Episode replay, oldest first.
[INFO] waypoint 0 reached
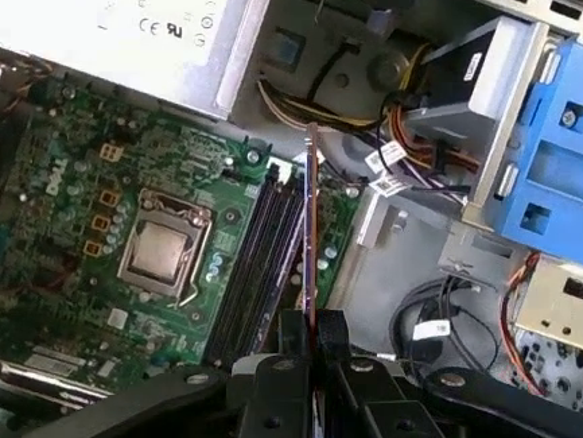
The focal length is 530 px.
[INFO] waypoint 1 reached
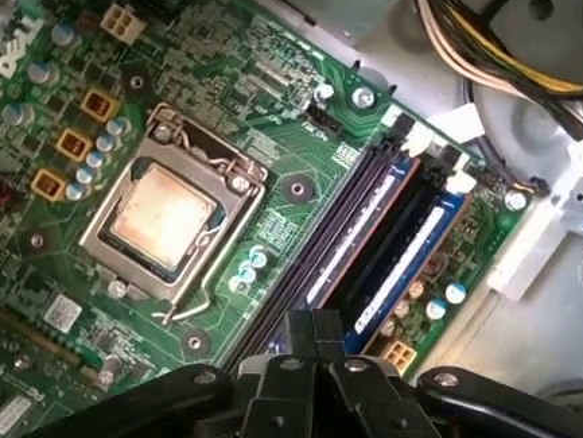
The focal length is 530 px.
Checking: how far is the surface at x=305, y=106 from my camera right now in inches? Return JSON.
{"value_in": 8.1}
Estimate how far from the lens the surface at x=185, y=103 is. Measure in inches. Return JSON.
{"value_in": 8.0}
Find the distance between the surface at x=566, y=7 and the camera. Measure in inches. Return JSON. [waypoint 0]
{"value_in": 8.2}
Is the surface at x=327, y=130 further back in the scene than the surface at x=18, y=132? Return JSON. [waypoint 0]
{"value": true}
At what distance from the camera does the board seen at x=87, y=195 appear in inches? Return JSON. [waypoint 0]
{"value_in": 14.2}
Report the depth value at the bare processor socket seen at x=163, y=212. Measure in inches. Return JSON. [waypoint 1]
{"value_in": 8.0}
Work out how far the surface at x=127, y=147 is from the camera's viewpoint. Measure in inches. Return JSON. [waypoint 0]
{"value_in": 14.0}
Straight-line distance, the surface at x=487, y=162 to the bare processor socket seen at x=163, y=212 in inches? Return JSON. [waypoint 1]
{"value_in": 5.0}
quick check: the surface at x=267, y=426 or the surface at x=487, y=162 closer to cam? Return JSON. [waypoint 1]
{"value": "surface at x=267, y=426"}
